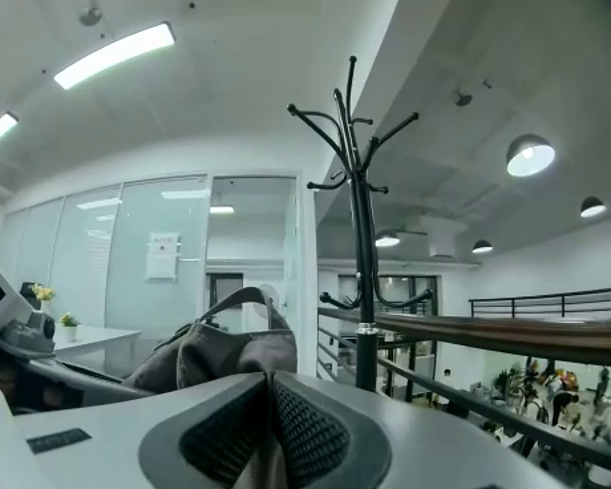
- I need to know if the spot at pixel (215, 162) is closer than 1 metre to the camera. Reply YES or NO.
- NO
- Would you say the spot at pixel (140, 291) sits under 3 metres away from the camera? Reply YES or NO.
- YES
- what depth is the spot at pixel (140, 298) at
- 1.49 metres
- Report the point-to-point distance between the spot at pixel (425, 209) and the spot at pixel (428, 399).
- 5.50 metres
- Find the distance between the spot at pixel (428, 399) and the camera.
- 4.76 metres
- Which is farther from the spot the photo was taken from, the spot at pixel (425, 209) or the spot at pixel (227, 166)?
- the spot at pixel (425, 209)
